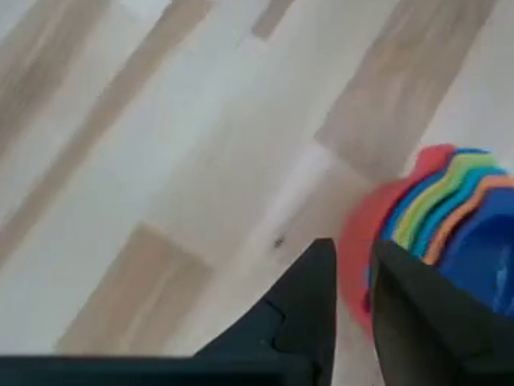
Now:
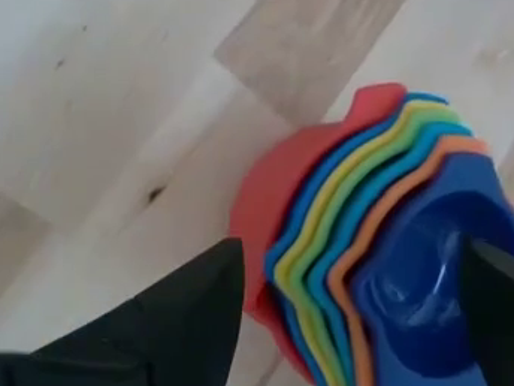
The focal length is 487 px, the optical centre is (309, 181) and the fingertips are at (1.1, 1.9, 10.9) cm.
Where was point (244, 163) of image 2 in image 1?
[342, 214]
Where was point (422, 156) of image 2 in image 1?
[468, 193]
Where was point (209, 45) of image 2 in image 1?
[309, 130]
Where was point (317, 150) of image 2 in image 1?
[392, 198]
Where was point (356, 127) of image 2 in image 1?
[418, 179]
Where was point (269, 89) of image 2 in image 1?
[354, 158]
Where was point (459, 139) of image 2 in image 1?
[496, 178]
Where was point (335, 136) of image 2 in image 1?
[404, 187]
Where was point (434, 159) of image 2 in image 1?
[477, 194]
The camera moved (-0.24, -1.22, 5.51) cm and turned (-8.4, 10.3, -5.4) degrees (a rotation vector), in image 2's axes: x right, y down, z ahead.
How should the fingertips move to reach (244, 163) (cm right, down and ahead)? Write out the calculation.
In image 1: (342, 214)
Lens distortion: small
Without the rotation = (342, 214) rotated by (8.4, -10.3, 5.4) degrees = (254, 141)
Shift in y = 141 - 163 = -22 px
Pixels from centre = 141 - 181 = -40 px
Depth = (focal length * move down - pixels from centre * move ahead) / shift = (487 * (-1.22) - (-40) * 5.51) / (-22) = (-594.14 - (-220.4)) / (-22) = -373.74 / (-22) = 17.0 cm
Right of the camera = (x - centre x) * depth / focal length = (244 - 309) * 17.0 / 487 = -2.3 cm
Down from the camera = (y - centre y) * depth / focal length = (163 - 181) * 17.0 / 487 = -0.6 cm
From the fingertips = (right, down, depth) - fingertips = (-2.3, -0.6, 17.0) - (1.1, 1.9, 10.9) = (-3.4, -2.5, 6.1) cm
Between the fingers? no
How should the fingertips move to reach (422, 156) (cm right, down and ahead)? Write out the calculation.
In image 1: (468, 193)
Lens distortion: small
Without the rotation = (468, 193) rotated by (8.4, -10.3, 5.4) degrees = (378, 133)
Shift in x = 378 - 422 = -44 px
Pixels from centre = 378 - 309 = 69 px
Depth = (focal length * move right - pixels from centre * move ahead) / shift = (487 * (-0.24) - 69 * 5.51) / (-44) = (-116.88 - 380.19) / (-44) = -497.07 / (-44) = 11.3 cm
Right of the camera = (x - centre x) * depth / focal length = (422 - 309) * 11.3 / 487 = 2.6 cm
Down from the camera = (y - centre y) * depth / focal length = (156 - 181) * 11.3 / 487 = -0.6 cm
From the fingertips = (right, down, depth) - fingertips = (2.6, -0.6, 11.3) - (1.1, 1.9, 10.9) = (1.5, -2.5, 0.4) cm
Between the fingers? no
